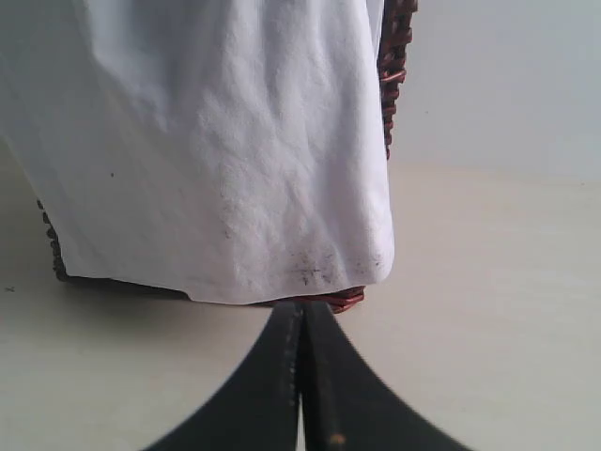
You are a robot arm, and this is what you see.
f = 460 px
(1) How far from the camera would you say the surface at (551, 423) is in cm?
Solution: Around 31.8 cm.
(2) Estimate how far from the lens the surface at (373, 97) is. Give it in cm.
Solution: Maybe 25.9 cm.
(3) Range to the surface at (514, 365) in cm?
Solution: The surface at (514, 365) sits about 36.0 cm away.
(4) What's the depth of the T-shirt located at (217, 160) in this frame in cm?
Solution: Somewhere near 26.5 cm.
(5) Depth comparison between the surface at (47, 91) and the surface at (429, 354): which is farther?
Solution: The surface at (429, 354), by depth.
